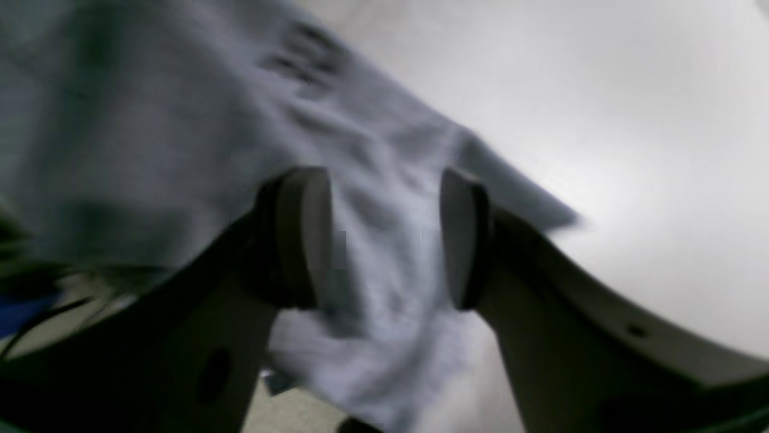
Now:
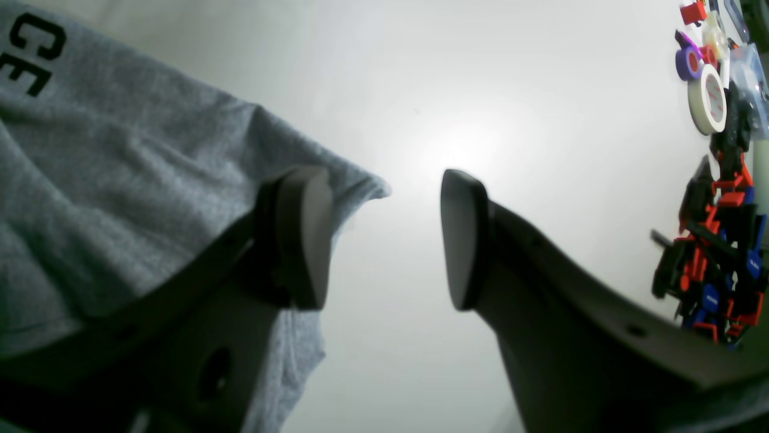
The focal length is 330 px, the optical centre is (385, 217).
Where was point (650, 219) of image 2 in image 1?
out of view
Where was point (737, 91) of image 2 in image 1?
out of view
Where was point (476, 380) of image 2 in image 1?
out of view
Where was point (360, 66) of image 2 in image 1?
[563, 105]
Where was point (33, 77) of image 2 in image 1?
[313, 86]
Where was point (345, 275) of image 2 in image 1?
hidden
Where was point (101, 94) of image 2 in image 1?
[353, 105]
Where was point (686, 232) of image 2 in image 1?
out of view
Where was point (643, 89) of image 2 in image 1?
out of view
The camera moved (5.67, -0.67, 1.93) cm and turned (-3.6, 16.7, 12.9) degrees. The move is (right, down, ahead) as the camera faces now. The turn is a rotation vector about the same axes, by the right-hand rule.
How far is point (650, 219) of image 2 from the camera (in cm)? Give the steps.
Same point in image 1: out of view, so can't triangulate
Depth ≈ 44.4 cm
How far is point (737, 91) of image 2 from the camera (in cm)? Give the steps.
Same point in image 1: out of view, so can't triangulate
Depth ≈ 56.3 cm
